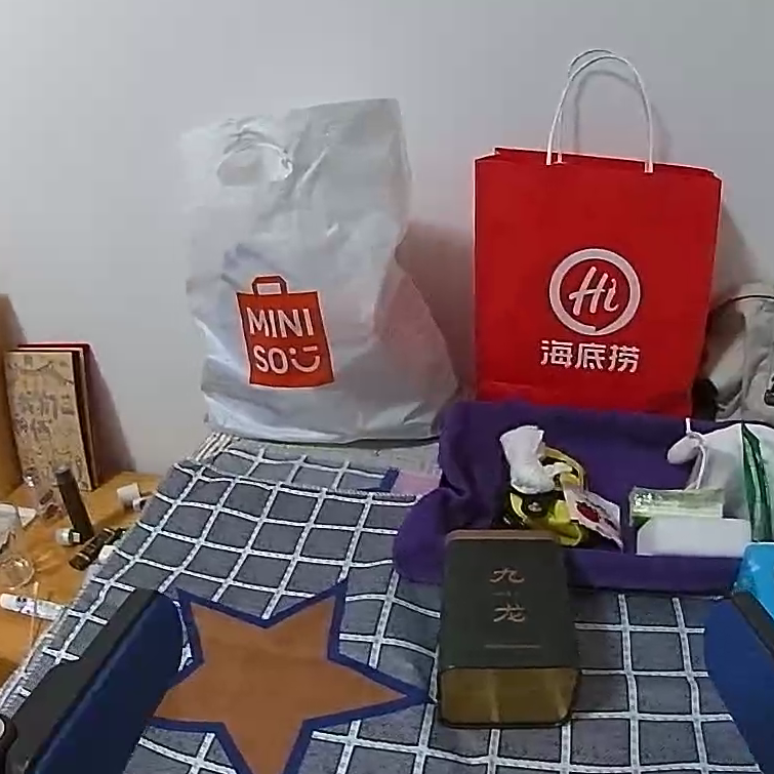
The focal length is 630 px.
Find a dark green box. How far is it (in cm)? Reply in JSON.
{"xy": [505, 627], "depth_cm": 33.7}
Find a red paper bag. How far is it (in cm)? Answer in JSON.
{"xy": [592, 278], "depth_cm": 55.0}
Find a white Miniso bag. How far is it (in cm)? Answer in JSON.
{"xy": [300, 278], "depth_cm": 49.3}
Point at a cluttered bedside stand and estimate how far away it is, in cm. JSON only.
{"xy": [11, 585], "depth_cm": 61.8}
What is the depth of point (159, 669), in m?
0.095
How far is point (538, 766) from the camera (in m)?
0.317
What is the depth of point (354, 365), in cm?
53.4
